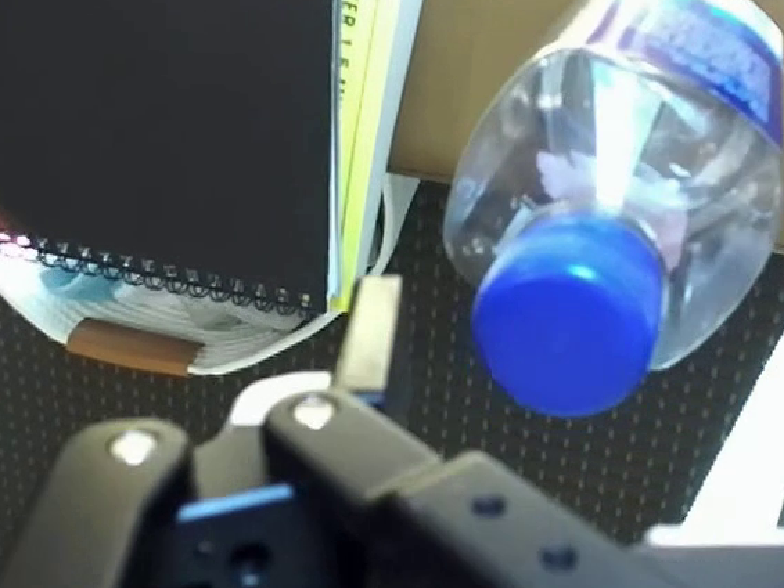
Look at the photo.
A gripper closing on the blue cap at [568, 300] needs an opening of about thirty-one millimetres.
